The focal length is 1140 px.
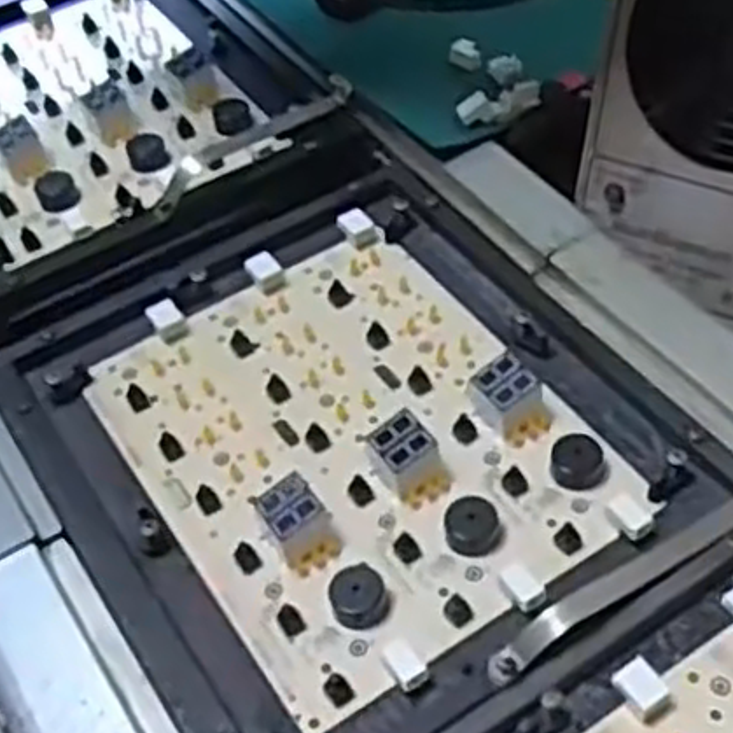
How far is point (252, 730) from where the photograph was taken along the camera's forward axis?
408 mm

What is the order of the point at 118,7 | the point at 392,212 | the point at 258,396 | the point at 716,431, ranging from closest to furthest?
the point at 716,431 → the point at 258,396 → the point at 392,212 → the point at 118,7

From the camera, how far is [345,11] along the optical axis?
69.6 cm

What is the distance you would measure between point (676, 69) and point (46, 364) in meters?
0.33

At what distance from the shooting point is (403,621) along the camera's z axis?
1.408 ft

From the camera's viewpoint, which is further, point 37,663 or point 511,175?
point 511,175

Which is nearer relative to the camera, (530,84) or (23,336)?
(23,336)

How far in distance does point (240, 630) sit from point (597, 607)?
134mm

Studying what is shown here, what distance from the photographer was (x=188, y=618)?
44.2 cm

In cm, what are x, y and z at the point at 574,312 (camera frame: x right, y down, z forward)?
(9.6, -2.5, 52.2)

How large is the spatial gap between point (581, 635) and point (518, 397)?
0.11m

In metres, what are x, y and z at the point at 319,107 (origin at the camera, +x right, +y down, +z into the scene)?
(-0.026, -0.146, 0.643)

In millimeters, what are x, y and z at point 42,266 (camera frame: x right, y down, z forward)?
(-164, -51, 590)

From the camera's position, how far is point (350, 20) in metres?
0.70

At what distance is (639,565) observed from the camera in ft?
1.39

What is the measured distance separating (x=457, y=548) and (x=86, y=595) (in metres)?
0.15

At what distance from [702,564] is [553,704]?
8.0 cm

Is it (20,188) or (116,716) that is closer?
(116,716)

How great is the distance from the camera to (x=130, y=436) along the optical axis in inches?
19.86

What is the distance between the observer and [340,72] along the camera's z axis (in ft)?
2.15

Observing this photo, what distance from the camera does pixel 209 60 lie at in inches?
27.11

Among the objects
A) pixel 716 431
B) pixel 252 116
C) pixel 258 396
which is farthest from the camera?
pixel 252 116

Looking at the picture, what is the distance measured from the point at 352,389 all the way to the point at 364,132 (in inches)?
7.04
